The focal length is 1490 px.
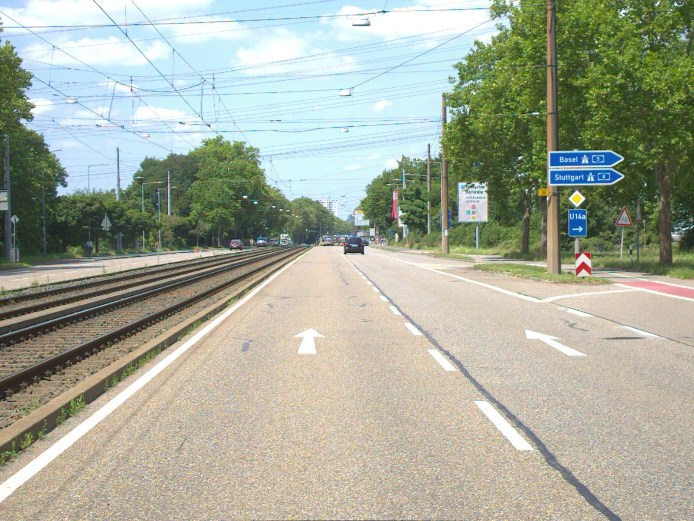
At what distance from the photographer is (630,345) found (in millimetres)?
20518

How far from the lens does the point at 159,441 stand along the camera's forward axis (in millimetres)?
10950

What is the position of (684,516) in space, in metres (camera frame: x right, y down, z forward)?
(1.87, 1.41, 8.26)

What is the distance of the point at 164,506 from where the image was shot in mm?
8406

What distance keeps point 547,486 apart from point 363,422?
3.07 metres

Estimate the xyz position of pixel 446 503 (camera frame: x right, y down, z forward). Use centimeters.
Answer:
(56, 136, 842)

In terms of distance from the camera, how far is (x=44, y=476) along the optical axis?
9.23m

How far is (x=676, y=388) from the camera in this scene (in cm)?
1510

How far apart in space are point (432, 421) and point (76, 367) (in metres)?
6.53

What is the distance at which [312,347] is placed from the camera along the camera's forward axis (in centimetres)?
1981

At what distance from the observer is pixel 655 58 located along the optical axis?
52065 mm

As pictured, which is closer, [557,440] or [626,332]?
[557,440]

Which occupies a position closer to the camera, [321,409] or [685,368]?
[321,409]

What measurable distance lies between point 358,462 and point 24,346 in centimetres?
1219

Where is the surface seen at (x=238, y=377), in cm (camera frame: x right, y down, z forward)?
(-114, 122, 1567)

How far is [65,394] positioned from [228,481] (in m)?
5.10

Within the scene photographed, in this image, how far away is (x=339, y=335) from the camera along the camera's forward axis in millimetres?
22037

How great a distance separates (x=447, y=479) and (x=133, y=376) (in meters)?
6.51

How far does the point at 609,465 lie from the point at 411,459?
1.33 m

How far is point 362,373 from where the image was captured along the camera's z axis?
16.4 metres

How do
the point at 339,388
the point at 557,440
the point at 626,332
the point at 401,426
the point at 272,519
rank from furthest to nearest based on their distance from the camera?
1. the point at 626,332
2. the point at 339,388
3. the point at 401,426
4. the point at 557,440
5. the point at 272,519

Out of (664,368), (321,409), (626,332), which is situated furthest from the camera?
(626,332)
